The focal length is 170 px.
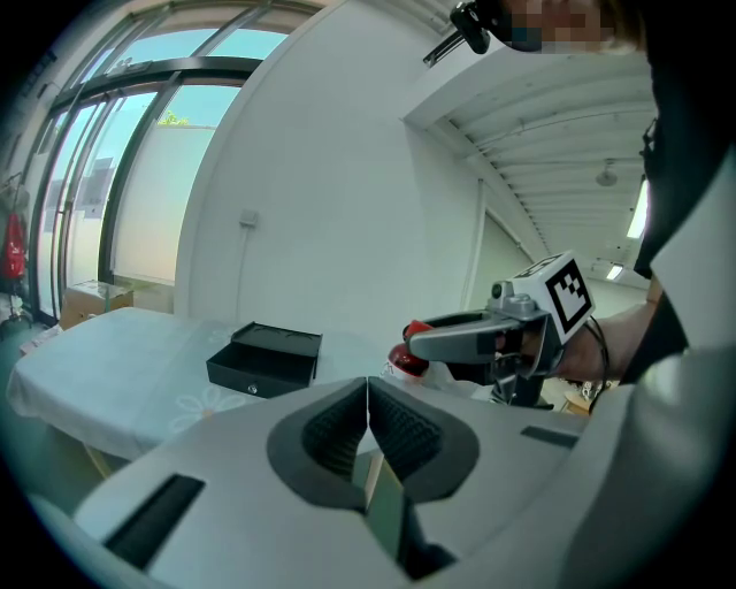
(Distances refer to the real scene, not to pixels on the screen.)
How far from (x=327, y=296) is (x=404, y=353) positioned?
945 mm

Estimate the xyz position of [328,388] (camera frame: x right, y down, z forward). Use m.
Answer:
(-0.022, 0.052, 0.087)

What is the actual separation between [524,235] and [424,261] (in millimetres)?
2705

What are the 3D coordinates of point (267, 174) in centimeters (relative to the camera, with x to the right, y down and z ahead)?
(-57.3, -67.4, 78.2)

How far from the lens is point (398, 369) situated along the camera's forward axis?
154mm

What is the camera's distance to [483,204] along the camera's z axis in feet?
5.268

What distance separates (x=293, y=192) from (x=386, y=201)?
0.616 m

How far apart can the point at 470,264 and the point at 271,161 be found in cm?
188.1

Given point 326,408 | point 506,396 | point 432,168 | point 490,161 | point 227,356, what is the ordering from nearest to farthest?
point 326,408 < point 506,396 < point 227,356 < point 432,168 < point 490,161

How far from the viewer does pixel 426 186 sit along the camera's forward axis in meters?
1.256

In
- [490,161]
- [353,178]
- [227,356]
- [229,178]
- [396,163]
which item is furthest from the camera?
[490,161]

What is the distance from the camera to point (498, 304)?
6.59 inches

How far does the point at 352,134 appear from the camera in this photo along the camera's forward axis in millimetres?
933

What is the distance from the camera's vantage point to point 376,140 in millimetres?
1013

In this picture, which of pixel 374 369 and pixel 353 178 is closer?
pixel 374 369

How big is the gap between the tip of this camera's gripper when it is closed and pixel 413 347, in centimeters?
4.9

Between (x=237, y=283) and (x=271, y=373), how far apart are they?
682 mm

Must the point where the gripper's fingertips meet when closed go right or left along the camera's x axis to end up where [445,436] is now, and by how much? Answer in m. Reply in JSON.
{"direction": "right", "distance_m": 0.018}

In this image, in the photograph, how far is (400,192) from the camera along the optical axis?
1162mm

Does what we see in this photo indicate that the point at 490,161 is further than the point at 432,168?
Yes

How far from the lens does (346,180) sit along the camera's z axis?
984mm

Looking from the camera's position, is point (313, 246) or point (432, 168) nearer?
point (313, 246)

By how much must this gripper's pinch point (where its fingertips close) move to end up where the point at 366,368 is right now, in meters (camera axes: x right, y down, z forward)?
(-0.018, 0.194, 0.434)

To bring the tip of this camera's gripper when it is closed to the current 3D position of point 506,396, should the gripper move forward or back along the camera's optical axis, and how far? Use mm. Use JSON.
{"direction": "forward", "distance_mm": 26}

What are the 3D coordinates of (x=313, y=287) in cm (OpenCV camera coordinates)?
(-33.4, -4.0, 101.0)

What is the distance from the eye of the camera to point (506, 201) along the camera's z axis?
6.046ft

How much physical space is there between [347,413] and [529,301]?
0.572ft
